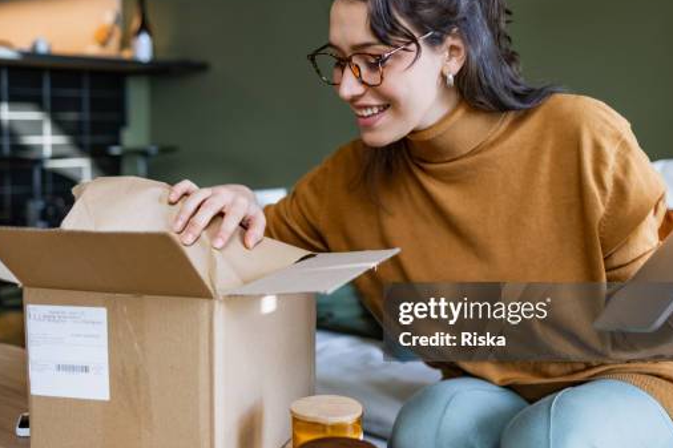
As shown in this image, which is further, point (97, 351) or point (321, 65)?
point (321, 65)

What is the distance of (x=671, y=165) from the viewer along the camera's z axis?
5.75 ft

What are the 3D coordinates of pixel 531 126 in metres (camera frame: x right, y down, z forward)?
(0.31, -0.15, 1.23)

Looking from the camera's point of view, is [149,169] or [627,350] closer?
[627,350]

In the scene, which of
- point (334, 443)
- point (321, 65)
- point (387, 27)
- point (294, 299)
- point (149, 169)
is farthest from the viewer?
point (149, 169)

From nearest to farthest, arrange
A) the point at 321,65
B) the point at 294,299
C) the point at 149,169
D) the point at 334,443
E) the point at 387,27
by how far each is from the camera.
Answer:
1. the point at 334,443
2. the point at 294,299
3. the point at 387,27
4. the point at 321,65
5. the point at 149,169

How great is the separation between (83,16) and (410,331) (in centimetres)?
336

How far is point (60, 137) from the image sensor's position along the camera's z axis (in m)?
3.75

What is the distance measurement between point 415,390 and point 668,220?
24.6 inches

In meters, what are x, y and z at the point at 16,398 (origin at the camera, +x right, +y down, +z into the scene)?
(-0.46, 0.25, 1.09)

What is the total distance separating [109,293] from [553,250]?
2.39 ft

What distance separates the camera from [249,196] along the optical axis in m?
1.04

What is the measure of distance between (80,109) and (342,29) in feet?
9.74

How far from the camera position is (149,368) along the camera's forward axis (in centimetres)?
74

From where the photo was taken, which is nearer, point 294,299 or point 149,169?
point 294,299

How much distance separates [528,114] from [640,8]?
4.36 ft

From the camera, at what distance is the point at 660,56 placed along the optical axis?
233 cm

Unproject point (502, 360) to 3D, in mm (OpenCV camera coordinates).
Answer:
(264, 219, 1248)

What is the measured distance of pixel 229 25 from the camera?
3.51 metres

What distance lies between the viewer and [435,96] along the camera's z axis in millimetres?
1239

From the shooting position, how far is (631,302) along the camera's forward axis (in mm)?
1138

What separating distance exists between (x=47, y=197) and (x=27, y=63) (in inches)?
25.8

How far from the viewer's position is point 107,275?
72 cm
